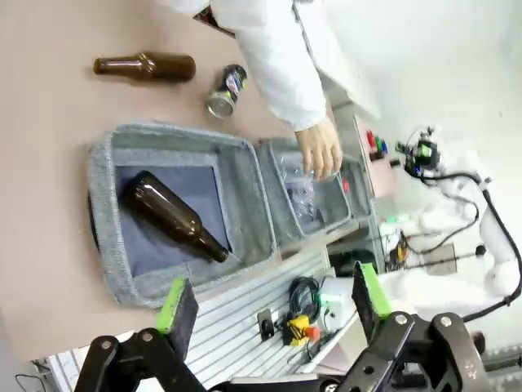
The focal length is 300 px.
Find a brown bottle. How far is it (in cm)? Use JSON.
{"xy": [148, 196], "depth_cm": 37.3}
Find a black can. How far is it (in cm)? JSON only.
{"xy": [222, 101], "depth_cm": 55.6}
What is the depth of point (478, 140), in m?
2.679
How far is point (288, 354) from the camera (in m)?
0.831
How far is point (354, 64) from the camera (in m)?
2.270
